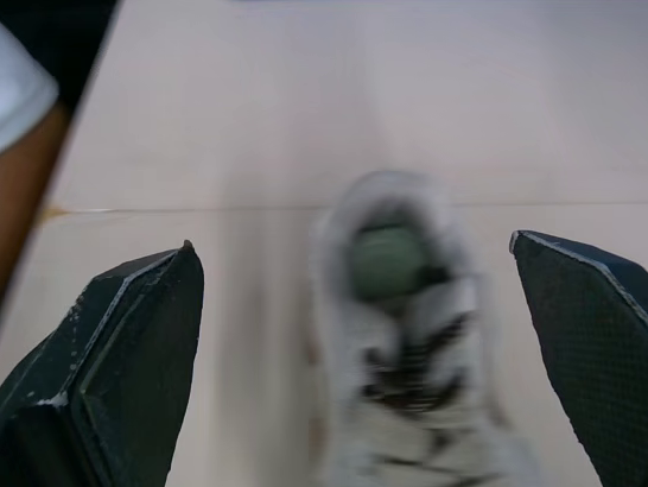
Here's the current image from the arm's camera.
Operator: Between the point at [144, 312] and the point at [65, 215], how far is it? (Unit: centimetres) Tell me briefly.
Robot: Close to 17.9 centimetres.
Operator: Between the point at [383, 432] and the point at [77, 394], what's the distance? (Unit: centimetres) Tell me briefly.
Robot: approx 9.0 centimetres
Operator: How far apart, point to point, are the point at [284, 128] and the point at [228, 181]? (Unit: centimetres) Tell me briefly.
Robot: About 4.2 centimetres.
